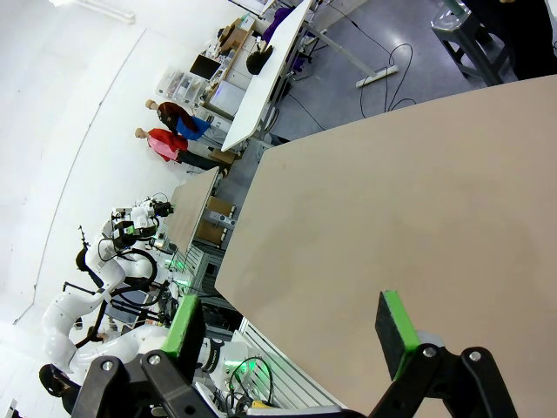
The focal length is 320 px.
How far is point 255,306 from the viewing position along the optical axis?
2.845 ft

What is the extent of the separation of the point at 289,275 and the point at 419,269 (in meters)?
0.376

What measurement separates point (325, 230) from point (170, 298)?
5.791 feet

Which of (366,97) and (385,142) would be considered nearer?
(385,142)

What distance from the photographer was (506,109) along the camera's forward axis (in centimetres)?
40.3

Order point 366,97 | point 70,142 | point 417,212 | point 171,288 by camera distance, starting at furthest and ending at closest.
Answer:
point 70,142
point 366,97
point 171,288
point 417,212

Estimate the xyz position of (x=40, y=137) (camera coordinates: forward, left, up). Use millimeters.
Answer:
(4031, 3925, 1265)

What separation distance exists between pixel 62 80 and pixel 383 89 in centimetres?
489.7

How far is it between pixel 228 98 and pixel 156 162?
2025mm

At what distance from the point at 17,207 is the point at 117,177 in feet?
6.321

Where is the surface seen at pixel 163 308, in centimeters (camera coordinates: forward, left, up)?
(237.9, 94.7, -76.6)

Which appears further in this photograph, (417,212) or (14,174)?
(14,174)

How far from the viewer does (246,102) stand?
1993mm

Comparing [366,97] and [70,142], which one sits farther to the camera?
[70,142]

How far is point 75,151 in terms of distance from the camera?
4.359 metres

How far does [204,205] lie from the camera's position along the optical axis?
6.442 ft

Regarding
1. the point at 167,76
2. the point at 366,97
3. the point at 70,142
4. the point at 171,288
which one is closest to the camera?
the point at 171,288

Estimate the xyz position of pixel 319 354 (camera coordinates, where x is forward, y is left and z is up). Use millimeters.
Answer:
(577, -79, -275)

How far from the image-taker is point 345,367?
511mm

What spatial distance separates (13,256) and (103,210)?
197.6 cm

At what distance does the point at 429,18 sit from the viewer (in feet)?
6.399

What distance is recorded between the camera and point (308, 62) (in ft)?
12.293

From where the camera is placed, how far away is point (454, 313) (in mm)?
382
